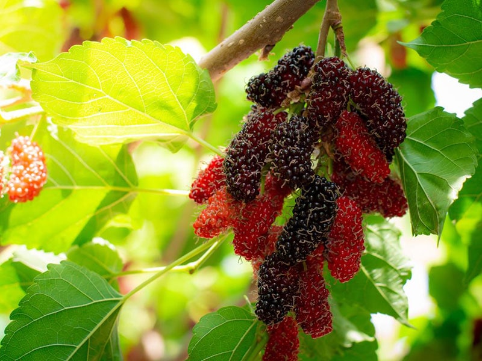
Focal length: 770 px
Looking at this photo, what's the depth of the background leaf seen at (123, 91)? Reply in plain English.
=> Roughly 23.4 cm.
At what distance from the camera does the dark purple mulberry seen at (249, 154) appear? Reply in plain English.
=> The dark purple mulberry seen at (249, 154) sits about 22.0 cm away.
From where this photo was taken, how far away is the green stem seen at (176, 263)? Reply in plain English.
=> Approximately 24.4 cm.
Give the depth of the surface at (267, 82) relative to the camera. Reply in plain English.
=> I'd say 23.2 cm.
